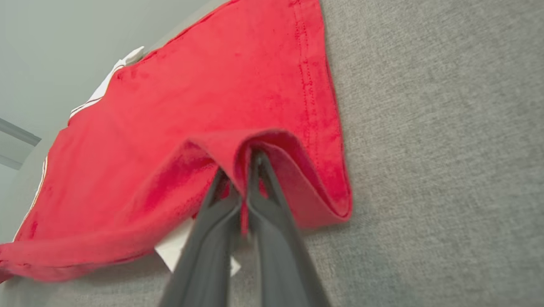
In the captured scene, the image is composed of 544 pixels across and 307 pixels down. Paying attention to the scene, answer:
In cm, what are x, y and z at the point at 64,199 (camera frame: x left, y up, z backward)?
(21.2, -4.8, -29.8)

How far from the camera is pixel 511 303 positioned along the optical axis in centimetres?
10.2

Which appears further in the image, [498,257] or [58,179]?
[58,179]

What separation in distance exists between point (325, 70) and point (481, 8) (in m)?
0.07

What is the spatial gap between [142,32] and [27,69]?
36.6cm

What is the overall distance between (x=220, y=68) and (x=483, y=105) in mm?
170

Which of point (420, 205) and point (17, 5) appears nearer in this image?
point (420, 205)

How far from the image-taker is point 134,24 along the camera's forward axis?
2.212ft

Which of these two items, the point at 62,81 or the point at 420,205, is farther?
the point at 62,81

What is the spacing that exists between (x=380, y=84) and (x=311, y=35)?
0.198 feet

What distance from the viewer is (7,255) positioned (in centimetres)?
25.1

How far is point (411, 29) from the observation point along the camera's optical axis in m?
0.15

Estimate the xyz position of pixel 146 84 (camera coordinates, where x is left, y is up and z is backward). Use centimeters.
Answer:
(12.9, 7.2, -30.6)

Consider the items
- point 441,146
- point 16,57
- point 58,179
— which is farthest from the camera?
point 16,57

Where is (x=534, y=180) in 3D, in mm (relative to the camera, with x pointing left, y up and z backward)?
(-85, -9, -109)

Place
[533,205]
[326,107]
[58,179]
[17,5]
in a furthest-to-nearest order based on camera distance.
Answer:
[17,5], [58,179], [326,107], [533,205]

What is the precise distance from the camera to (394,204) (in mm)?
129

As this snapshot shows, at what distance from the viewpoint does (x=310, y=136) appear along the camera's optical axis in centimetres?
15.7

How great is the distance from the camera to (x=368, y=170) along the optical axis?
139 mm

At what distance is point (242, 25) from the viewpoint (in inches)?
9.63

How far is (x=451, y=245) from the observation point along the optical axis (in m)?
0.12

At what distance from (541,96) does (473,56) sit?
2.9cm

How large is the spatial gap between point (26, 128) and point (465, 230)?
121.1 centimetres
